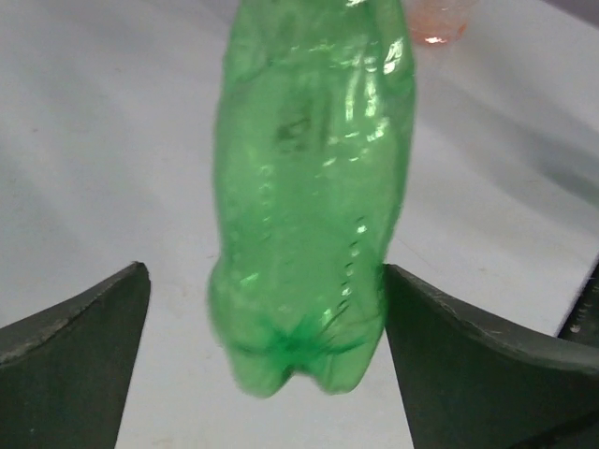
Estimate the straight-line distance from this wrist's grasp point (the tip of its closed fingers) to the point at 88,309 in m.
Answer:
0.07

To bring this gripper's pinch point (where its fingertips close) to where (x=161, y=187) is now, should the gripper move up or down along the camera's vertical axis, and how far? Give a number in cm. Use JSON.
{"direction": "up", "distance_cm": 5.1}

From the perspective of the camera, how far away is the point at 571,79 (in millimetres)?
481

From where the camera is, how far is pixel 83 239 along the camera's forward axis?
314 millimetres

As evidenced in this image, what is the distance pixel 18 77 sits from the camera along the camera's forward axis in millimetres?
386

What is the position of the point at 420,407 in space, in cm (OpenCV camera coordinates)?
(3.3, 5.0, 11.2)

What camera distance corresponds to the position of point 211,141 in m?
0.38

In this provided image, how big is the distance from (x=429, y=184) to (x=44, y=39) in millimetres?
432

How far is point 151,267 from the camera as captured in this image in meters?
0.31

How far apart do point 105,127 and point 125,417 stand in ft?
0.84

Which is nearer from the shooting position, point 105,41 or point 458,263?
point 458,263

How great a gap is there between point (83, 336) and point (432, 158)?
368 millimetres

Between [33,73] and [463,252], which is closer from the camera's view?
[463,252]

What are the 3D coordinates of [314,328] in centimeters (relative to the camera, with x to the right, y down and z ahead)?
(0.4, 3.2, 12.3)

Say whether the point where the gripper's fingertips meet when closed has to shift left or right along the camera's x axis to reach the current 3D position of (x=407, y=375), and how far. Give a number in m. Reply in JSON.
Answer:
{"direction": "right", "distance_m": 0.046}

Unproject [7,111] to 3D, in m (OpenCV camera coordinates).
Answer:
(-0.282, -0.109, 0.364)

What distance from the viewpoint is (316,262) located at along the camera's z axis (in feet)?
0.39

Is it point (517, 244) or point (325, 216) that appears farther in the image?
point (517, 244)

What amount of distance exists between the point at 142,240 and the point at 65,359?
9.77 inches

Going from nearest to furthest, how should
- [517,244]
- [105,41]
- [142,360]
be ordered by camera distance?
1. [142,360]
2. [517,244]
3. [105,41]

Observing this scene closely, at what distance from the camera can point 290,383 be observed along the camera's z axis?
0.939 feet

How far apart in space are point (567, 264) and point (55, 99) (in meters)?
0.50

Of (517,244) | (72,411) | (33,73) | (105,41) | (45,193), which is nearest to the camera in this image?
(72,411)

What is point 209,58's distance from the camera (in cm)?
43.0

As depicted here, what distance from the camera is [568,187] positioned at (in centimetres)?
40.4

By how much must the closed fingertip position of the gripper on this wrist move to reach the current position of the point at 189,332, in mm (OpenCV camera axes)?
(-68, 62, 144)

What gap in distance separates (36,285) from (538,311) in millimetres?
398
